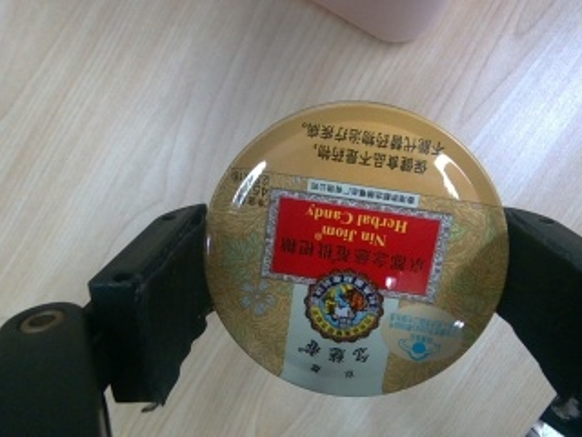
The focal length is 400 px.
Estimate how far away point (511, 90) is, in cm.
20.3
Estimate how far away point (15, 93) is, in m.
0.23
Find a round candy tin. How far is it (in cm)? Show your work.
Position in the image: (355, 259)
Edge pixels: (208, 248), (506, 248)
Size in the image = 506 - 208 = 298 px
Physical size: about 6.7 cm
Depth = focal length * physical size / size in the image = 400 * 6.7 / 298 = 9.0 cm
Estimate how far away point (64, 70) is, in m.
0.22
